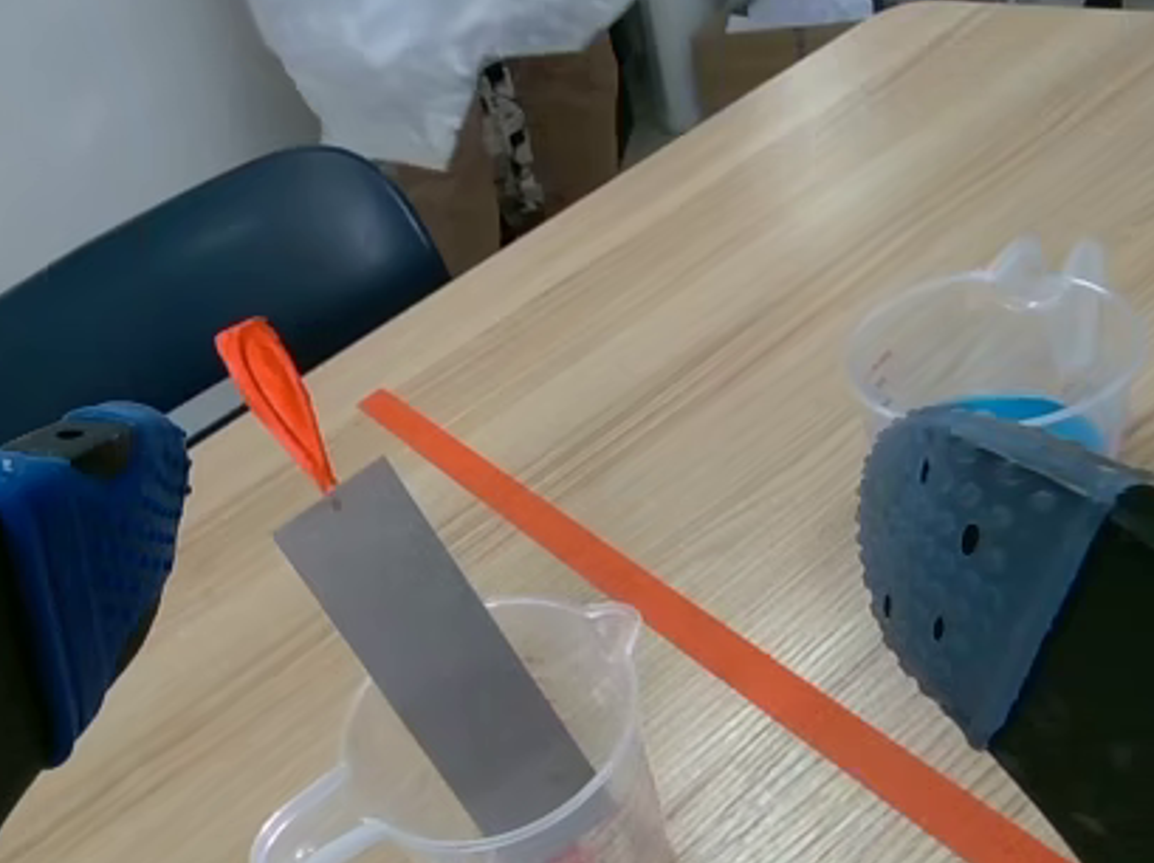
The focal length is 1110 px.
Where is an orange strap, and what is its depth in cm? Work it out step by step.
Pixel: (255, 353)
Edges: (238, 326), (329, 489)
Size in pixels = √((329 - 238)² + (489 - 326)²) = 187 px
Actual size ≈ 5.6 cm
Distance = focal length × actual size / size in pixels = 1110 × 5.6 / 187 = 33.2 cm
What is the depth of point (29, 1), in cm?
125.8
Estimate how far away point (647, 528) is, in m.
0.488
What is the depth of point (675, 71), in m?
2.324
